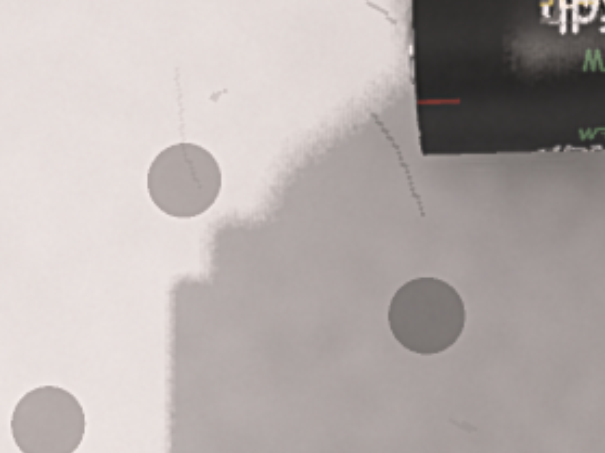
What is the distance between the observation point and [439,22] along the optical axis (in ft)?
0.414

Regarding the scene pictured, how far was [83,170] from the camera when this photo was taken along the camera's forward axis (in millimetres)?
169

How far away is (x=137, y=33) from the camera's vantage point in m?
0.168

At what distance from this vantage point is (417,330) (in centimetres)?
15.7

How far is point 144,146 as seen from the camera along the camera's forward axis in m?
0.167

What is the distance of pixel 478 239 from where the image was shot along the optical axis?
15.6cm
